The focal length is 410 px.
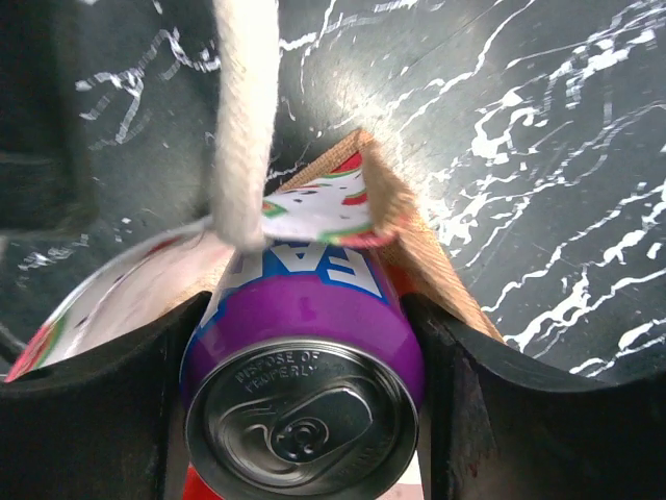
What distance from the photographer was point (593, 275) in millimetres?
276

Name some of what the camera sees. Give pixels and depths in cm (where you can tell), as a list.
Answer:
- purple can (302, 344): 9.0 cm
- thick cream rope handle (244, 115)
- bag (386, 214)

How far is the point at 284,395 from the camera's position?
0.304 ft

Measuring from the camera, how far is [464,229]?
10.25 inches

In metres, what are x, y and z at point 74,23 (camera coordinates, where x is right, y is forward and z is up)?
(-0.137, 0.213, 0.121)

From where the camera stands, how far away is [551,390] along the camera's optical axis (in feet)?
0.182

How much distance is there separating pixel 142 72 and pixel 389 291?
7.56 inches

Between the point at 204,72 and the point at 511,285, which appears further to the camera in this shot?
the point at 511,285

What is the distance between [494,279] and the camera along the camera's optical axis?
27.2 centimetres

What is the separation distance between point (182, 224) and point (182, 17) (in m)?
0.114

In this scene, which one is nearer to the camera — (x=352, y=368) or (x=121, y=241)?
(x=352, y=368)

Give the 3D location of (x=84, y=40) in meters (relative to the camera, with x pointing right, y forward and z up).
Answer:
(-0.133, 0.216, 0.114)

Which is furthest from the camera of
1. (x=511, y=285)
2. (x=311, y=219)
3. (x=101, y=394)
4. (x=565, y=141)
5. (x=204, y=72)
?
(x=511, y=285)

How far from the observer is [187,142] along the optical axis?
0.770ft

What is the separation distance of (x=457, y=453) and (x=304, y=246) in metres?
0.072

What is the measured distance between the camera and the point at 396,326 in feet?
0.345

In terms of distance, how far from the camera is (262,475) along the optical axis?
9.6 centimetres
